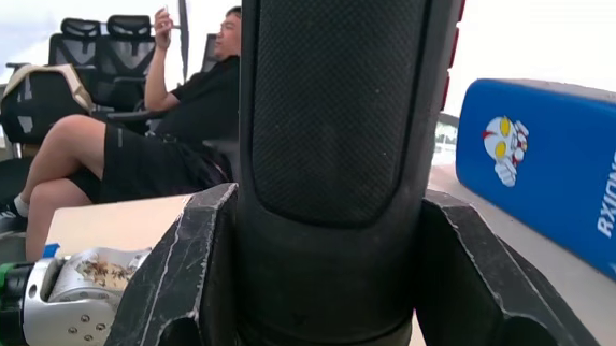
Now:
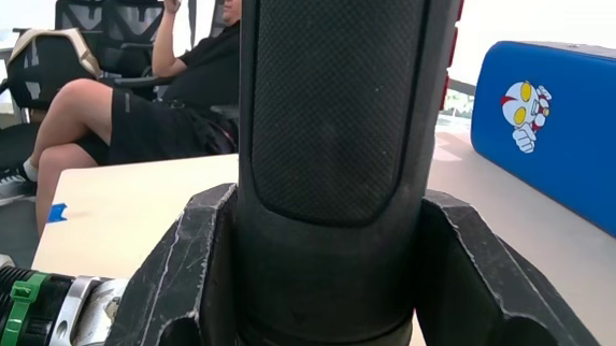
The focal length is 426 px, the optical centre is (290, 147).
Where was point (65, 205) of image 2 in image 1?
[58, 245]
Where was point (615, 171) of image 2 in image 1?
[589, 203]
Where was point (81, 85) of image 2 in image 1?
[74, 121]
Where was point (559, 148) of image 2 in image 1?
[538, 181]
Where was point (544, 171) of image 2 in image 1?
[525, 203]
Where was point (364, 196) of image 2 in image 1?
on the gripper
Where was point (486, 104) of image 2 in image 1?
[468, 138]
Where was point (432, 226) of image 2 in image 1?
on the gripper
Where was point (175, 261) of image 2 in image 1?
on the gripper
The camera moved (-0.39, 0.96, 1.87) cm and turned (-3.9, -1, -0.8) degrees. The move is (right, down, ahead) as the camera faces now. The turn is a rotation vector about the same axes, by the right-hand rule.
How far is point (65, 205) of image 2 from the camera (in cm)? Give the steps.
In image 1: (58, 245)
Lens distortion: small
Without the rotation = (58, 245) rotated by (3.9, 1, 0.8) degrees = (69, 211)
Disparity in y = 211 - 205 = 6 px, too small to triangulate
Estimated depth ≈ 49.8 cm
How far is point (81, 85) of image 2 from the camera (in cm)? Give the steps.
In image 1: (74, 121)
Lens distortion: small
Without the rotation = (74, 121) rotated by (3.9, 1, 0.8) degrees = (82, 89)
Disparity in y = 89 - 85 = 4 px, too small to triangulate
Estimated depth ≈ 128.3 cm
